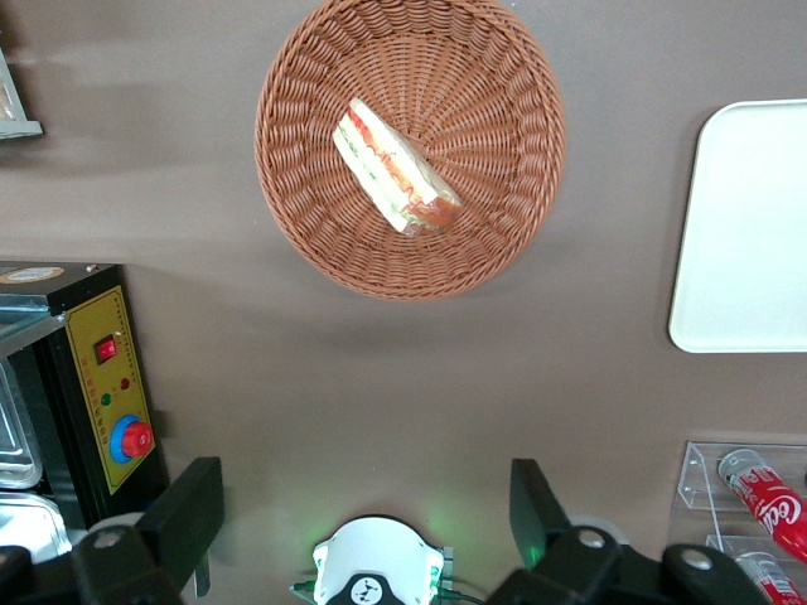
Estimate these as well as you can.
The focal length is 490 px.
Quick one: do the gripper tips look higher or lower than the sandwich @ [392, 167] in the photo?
The gripper tips are lower in the photo.
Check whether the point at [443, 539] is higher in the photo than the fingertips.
No.
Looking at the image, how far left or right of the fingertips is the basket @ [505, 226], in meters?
About 0.114 m to the right, I think.
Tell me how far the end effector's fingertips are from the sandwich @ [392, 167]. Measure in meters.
Approximately 0.316 m.
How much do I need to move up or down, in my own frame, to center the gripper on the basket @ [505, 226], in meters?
That's 0.080 m up, gripper frame.
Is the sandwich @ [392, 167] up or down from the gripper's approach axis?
Move the gripper up.
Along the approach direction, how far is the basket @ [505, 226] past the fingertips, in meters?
It's 0.352 m.
